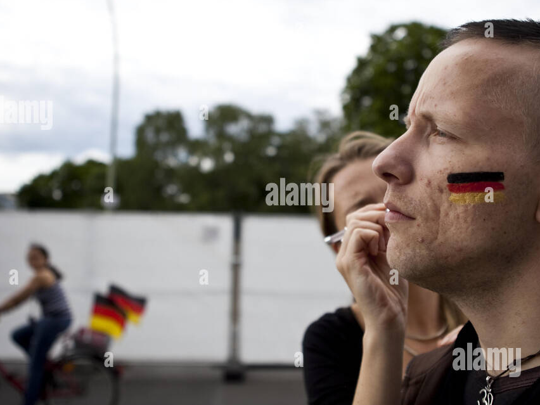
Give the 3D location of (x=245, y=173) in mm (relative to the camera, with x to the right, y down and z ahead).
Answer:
(-1836, -2159, 47286)

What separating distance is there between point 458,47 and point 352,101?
161 cm

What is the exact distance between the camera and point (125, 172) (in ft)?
172

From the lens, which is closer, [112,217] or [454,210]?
[454,210]

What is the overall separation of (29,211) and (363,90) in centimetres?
832

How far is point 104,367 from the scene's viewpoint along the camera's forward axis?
22.2 ft

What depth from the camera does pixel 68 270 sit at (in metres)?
9.67

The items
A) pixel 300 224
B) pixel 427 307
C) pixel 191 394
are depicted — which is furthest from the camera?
pixel 300 224

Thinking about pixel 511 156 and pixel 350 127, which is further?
pixel 350 127

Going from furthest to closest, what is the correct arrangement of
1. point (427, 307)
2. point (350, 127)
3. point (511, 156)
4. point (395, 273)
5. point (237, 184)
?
point (237, 184) > point (350, 127) > point (427, 307) > point (395, 273) > point (511, 156)

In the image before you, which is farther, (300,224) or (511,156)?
(300,224)

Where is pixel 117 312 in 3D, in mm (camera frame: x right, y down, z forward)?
(-2274, 1651, 9309)

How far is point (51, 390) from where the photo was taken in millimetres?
6638

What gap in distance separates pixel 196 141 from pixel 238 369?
4445 cm

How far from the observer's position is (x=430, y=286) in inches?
39.7

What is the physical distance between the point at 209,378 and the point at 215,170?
134 ft

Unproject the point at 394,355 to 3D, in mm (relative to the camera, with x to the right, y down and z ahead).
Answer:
(242, 297, 1183)

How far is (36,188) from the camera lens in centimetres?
1295

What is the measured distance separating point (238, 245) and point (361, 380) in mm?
8492

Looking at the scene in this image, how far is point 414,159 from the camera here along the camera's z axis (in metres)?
0.98

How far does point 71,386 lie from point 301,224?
4372 millimetres

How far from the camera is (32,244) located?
699 centimetres

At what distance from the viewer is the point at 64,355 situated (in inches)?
270
